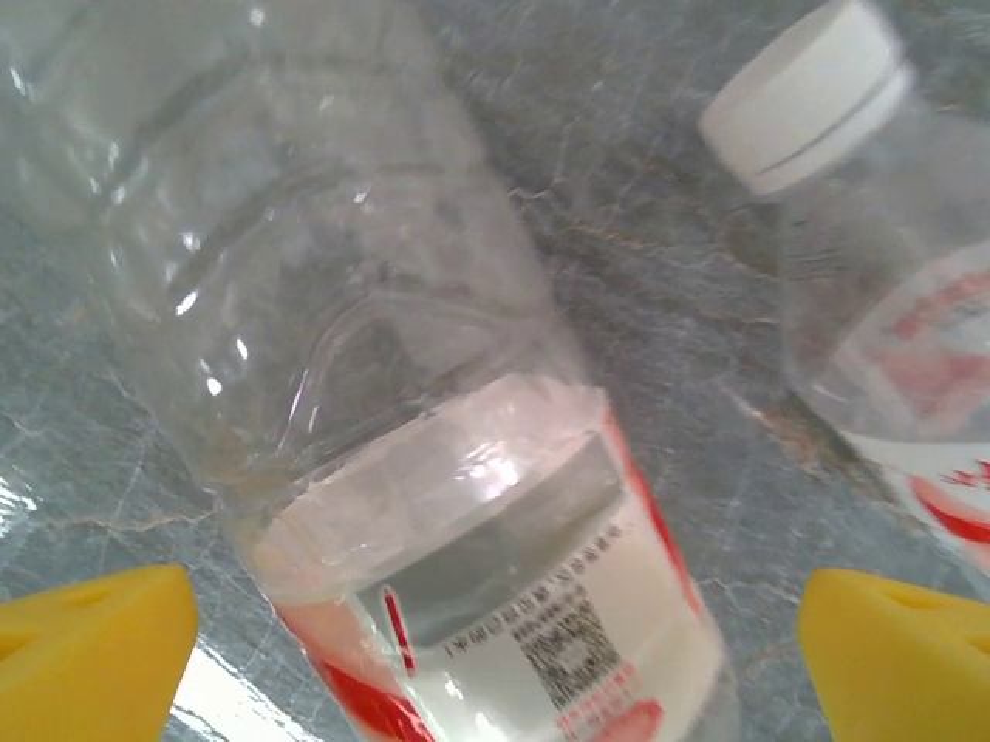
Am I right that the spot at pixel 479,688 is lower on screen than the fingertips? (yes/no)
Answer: Yes
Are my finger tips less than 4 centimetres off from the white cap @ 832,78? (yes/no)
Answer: No
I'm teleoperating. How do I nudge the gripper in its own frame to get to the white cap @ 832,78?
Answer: 5.9 centimetres right / 7.2 centimetres up / 4.9 centimetres forward
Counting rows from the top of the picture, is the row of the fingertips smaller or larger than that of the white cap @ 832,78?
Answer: Larger
